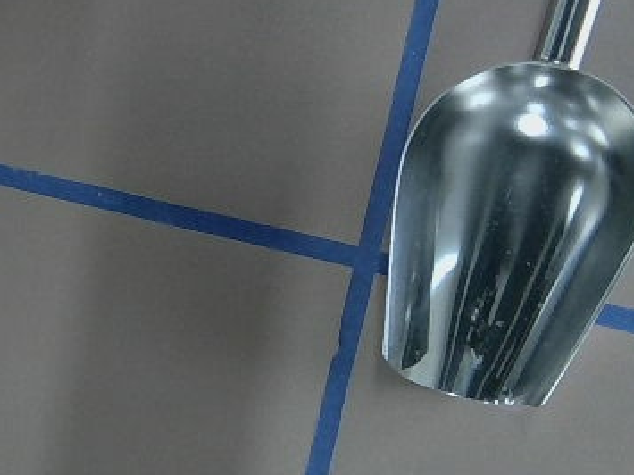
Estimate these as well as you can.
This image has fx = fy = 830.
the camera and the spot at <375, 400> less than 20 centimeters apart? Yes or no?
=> no
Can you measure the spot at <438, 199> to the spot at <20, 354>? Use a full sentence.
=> distance from the spot at <438, 199> to the spot at <20, 354> is roughly 20.6 centimeters
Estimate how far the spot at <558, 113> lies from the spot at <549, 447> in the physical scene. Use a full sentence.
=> Measured in 3D, the distance from the spot at <549, 447> to the spot at <558, 113> is 14.9 centimeters.
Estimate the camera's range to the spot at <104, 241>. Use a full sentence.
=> The spot at <104, 241> appears at a camera distance of 38.0 centimeters.
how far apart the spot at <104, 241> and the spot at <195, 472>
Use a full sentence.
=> The real-world distance between the spot at <104, 241> and the spot at <195, 472> is approximately 11.4 centimeters.
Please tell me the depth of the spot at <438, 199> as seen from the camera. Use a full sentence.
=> The spot at <438, 199> has a depth from the camera of 34.6 centimeters.
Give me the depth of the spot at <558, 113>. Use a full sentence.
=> The camera sees the spot at <558, 113> at a depth of 32.6 centimeters.
